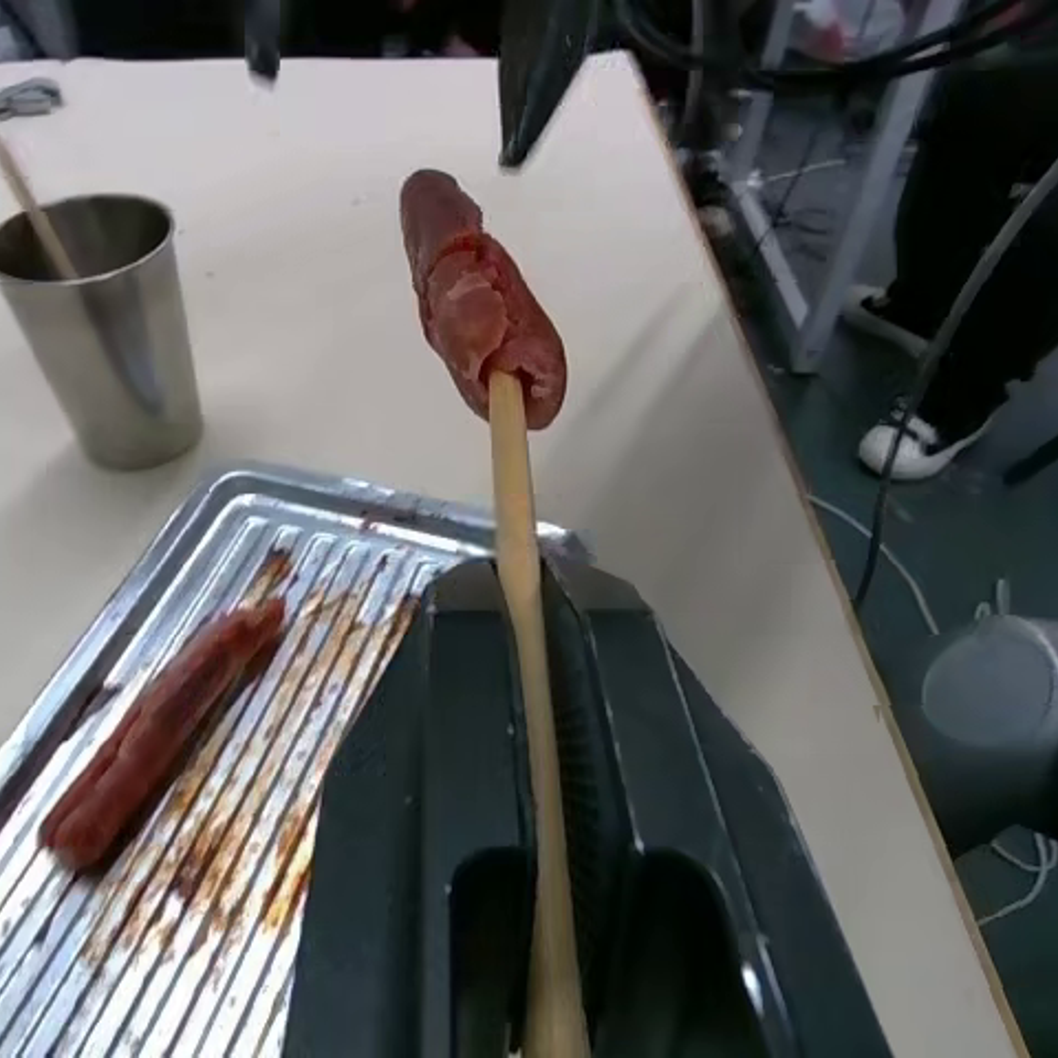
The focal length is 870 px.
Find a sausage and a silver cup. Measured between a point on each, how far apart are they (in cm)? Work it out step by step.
Sausage: at (483, 318), depth ≈ 12.8 cm
Silver cup: at (106, 331), depth ≈ 28.9 cm
Offset in the image plane ≈ 12.2 cm
Depth offset = 28.9 - 12.8 = 16.1 cm
Straight-line distance = √(offset in the image plane² + depth offset²) = √(12.2² + 16.1²) = 20.2 cm
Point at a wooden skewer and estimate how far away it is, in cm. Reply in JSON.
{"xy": [552, 990], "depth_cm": 6.4}
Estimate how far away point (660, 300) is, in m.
0.416
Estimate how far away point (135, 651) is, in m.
0.267
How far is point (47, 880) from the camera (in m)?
0.217
